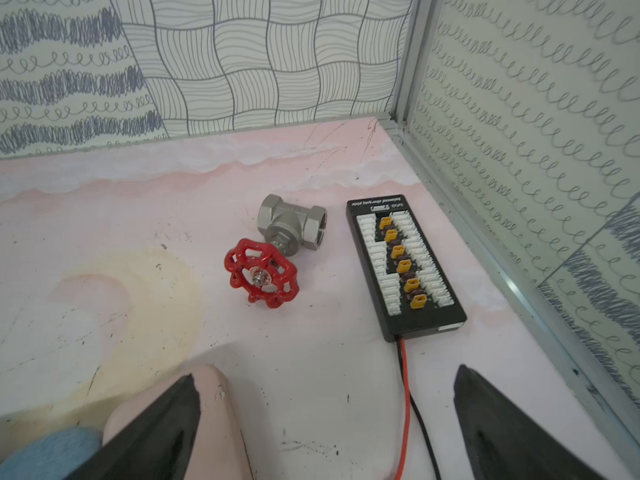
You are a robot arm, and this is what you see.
In this picture, how far from the camera is the surface at [177, 192]?
1. 33 cm
2. 21 cm
3. 54 cm
4. 13 cm
1. 33 cm

From the camera's point of view, which is nearer: the pink eyeglass case seen at [219, 398] or the surface at [204, 95]?
1. the surface at [204, 95]
2. the pink eyeglass case seen at [219, 398]
2. the pink eyeglass case seen at [219, 398]

How far is the surface at [204, 95] to the pink eyeglass case seen at [219, 398]?
1. 112 cm
2. 38 cm
3. 65 cm
4. 192 cm
2. 38 cm

Camera distance of the surface at [396, 407]?
1. 11 cm
2. 20 cm
2. 20 cm

